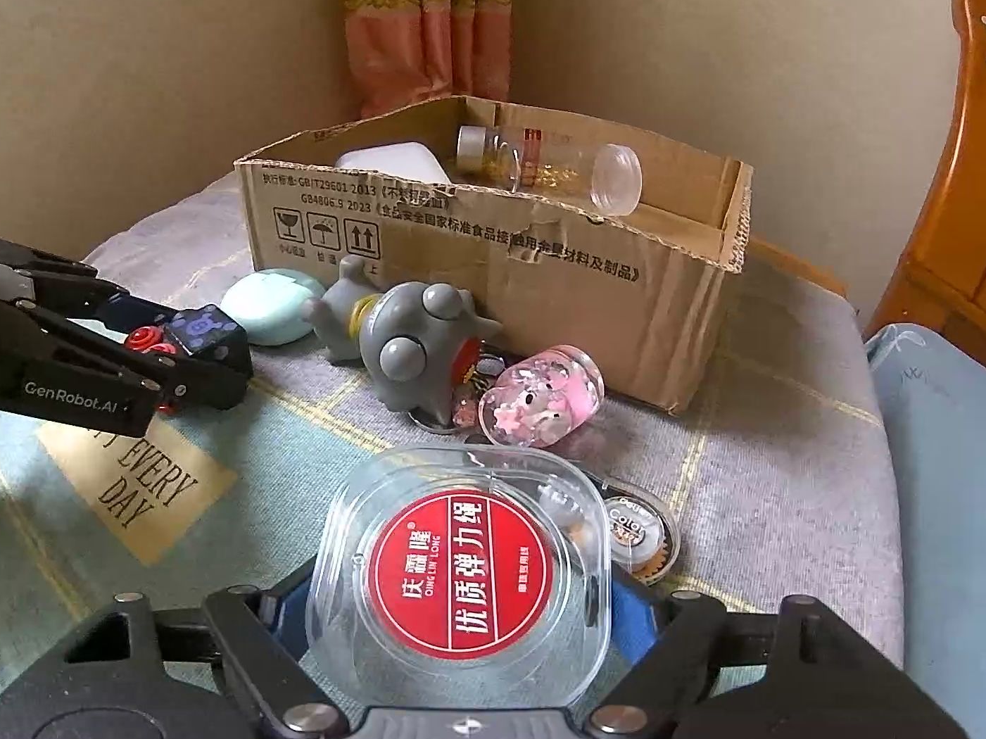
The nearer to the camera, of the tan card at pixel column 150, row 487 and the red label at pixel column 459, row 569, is the red label.
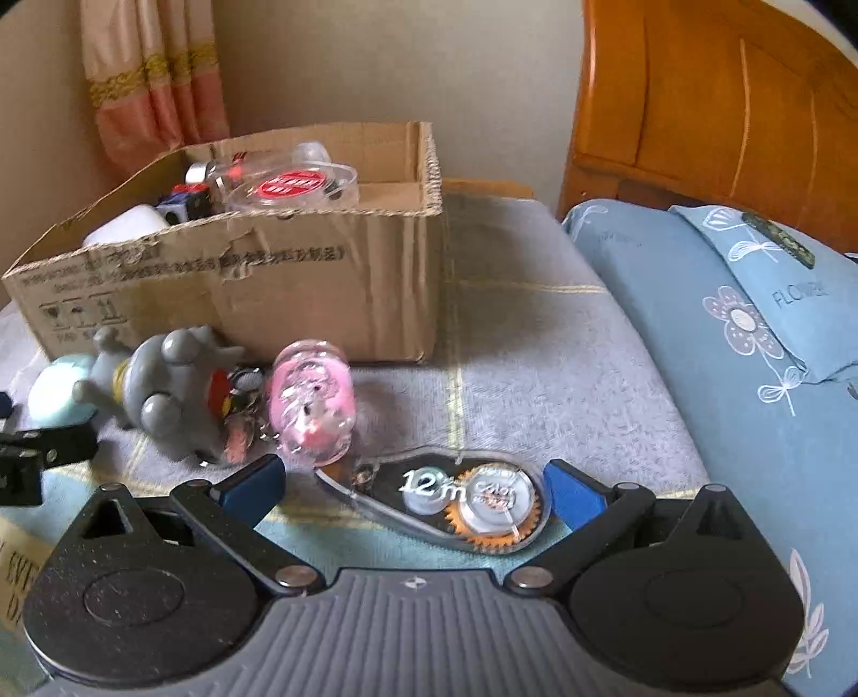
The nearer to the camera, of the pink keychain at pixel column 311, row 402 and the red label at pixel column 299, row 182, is the pink keychain.
